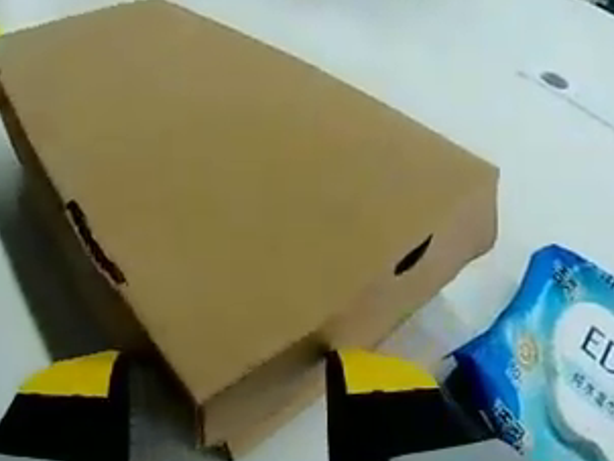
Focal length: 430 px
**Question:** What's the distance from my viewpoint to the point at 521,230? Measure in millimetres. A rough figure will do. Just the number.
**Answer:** 280

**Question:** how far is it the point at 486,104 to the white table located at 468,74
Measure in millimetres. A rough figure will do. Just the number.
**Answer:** 59

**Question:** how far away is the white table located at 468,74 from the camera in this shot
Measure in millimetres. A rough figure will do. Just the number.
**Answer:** 425

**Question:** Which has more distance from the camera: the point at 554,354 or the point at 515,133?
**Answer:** point at 515,133

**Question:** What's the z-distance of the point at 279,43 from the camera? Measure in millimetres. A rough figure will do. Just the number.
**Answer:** 449

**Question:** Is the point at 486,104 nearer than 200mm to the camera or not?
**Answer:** Nope.

